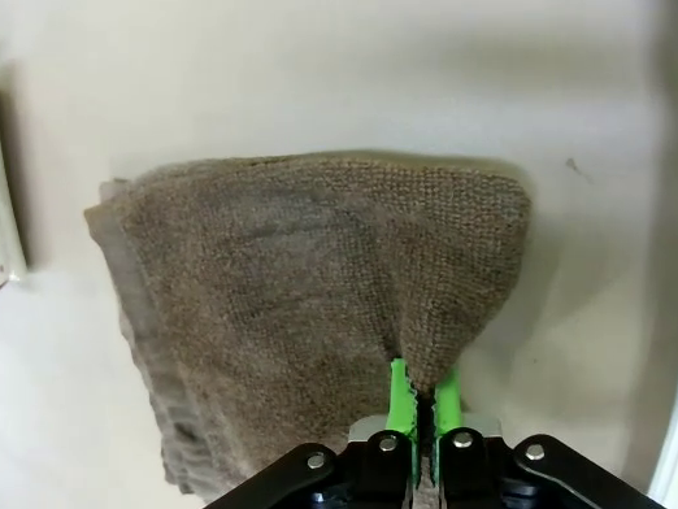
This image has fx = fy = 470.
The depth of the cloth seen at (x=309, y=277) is 0.152 metres.
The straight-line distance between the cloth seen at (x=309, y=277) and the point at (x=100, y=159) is 0.106 metres.
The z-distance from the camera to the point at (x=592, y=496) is 0.072 metres.
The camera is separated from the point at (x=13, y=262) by 0.201 metres.
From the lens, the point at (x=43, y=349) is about 0.234 metres away.
